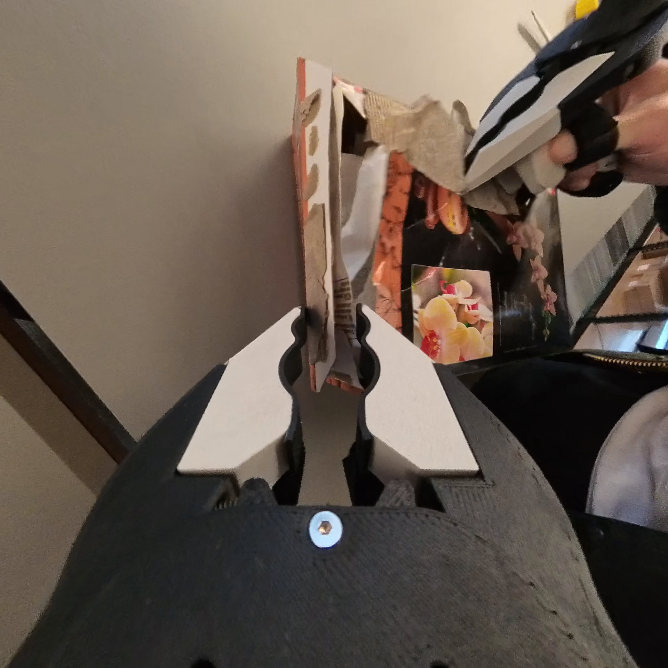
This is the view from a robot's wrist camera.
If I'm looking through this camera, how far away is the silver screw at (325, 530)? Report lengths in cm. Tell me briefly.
The z-distance from the camera to the silver screw at (325, 530) is 5.3cm.

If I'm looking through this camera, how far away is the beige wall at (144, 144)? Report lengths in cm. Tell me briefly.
The z-distance from the camera to the beige wall at (144, 144) is 17.0cm.

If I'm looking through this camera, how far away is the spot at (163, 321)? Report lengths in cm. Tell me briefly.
The z-distance from the camera to the spot at (163, 321) is 17.1cm.

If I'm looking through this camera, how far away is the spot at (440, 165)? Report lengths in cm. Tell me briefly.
The z-distance from the camera to the spot at (440, 165) is 19.1cm.

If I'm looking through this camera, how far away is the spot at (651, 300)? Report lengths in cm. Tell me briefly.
The z-distance from the camera to the spot at (651, 300) is 220.1cm.

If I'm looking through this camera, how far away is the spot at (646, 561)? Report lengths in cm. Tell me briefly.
The z-distance from the camera to the spot at (646, 561) is 17.6cm.

